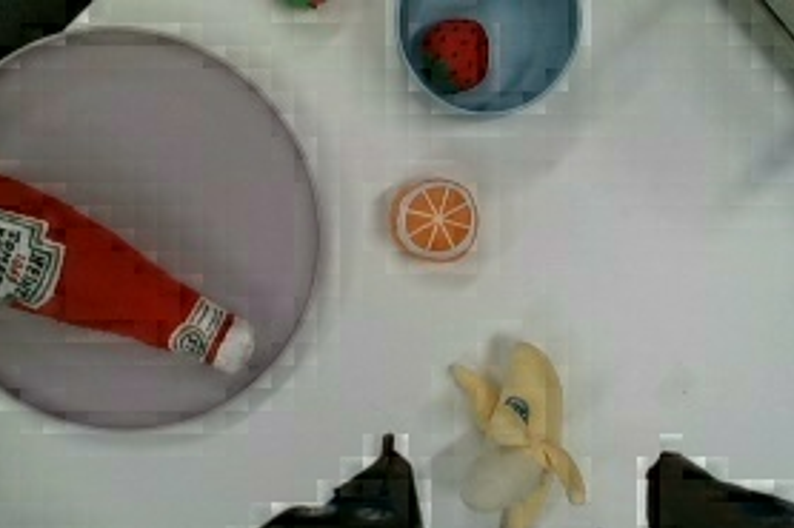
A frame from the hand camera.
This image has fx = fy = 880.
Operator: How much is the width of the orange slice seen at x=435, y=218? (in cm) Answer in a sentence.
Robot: Side to side, the width of the orange slice seen at x=435, y=218 is about 5.3 centimeters.
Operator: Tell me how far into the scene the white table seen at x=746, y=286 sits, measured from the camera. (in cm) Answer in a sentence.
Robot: Relative to the camera, the white table seen at x=746, y=286 sits at a depth of 56.2 centimeters.
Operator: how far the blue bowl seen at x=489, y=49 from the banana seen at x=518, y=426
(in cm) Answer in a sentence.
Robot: The Euclidean distance from the blue bowl seen at x=489, y=49 to the banana seen at x=518, y=426 measures 24.0 centimeters.
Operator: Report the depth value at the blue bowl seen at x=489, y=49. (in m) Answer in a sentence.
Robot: From the viewpoint of this photo, the blue bowl seen at x=489, y=49 is 0.563 meters away.
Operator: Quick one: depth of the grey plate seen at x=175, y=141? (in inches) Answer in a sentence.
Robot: The distance from the camera to the grey plate seen at x=175, y=141 is 22.5 inches.
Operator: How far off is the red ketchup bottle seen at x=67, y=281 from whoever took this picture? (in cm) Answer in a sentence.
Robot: In camera coordinates, the red ketchup bottle seen at x=67, y=281 has a depth of 50.5 centimeters.
